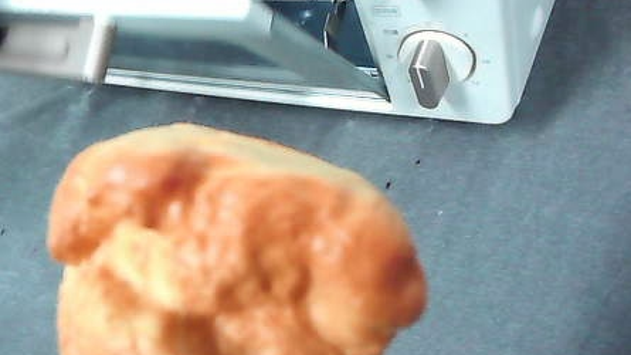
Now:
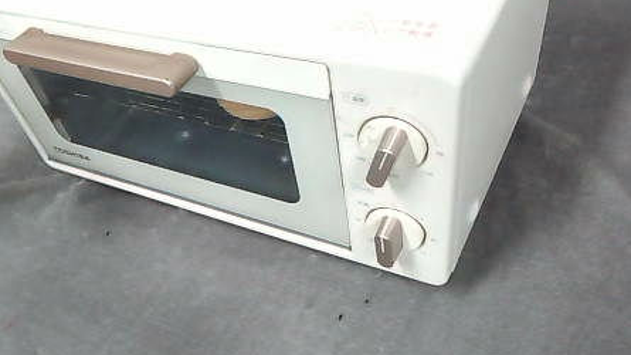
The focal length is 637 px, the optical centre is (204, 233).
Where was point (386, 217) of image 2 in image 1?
[421, 43]
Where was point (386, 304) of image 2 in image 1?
[442, 161]
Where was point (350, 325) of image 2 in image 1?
[401, 192]
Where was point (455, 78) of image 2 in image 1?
out of view
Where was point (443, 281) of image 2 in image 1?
[506, 117]
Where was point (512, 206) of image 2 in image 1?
[590, 18]
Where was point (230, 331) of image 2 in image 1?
hidden
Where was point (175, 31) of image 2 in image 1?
out of view
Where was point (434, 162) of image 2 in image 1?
out of view
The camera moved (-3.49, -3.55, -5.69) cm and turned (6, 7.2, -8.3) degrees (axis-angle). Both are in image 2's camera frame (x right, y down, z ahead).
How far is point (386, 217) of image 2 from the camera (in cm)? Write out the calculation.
In image 1: (421, 43)
Lens distortion: small
With the camera's turn undone = (421, 43) rotated by (-6, -7.2, 8.3) degrees = (350, 144)
Parallax in y = 144 - 217 = -73 px
Pixels from centre = 144 - 233 = -89 px
Depth = (focal length * move down - pixels from centre * move ahead) / parallax = (637 * (-3.55) - (-89) * (-5.69)) / (-73) = (-2261.35 - 506.41) / (-73) = -2767.76 / (-73) = 37.9 cm
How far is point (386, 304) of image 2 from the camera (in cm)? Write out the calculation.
In image 1: (442, 161)
Lens distortion: small
With the camera's turn undone = (442, 161) rotated by (-6, -7.2, 8.3) degrees = (357, 257)
Parallax in y = 257 - 304 = -47 px
Pixels from centre = 257 - 233 = 24 px
Depth = (focal length * move down - pixels from centre * move ahead) / parallax = (637 * (-3.55) - 24 * (-5.69)) / (-47) = (-2261.35 - (-136.56)) / (-47) = -2124.79 / (-47) = 45.2 cm
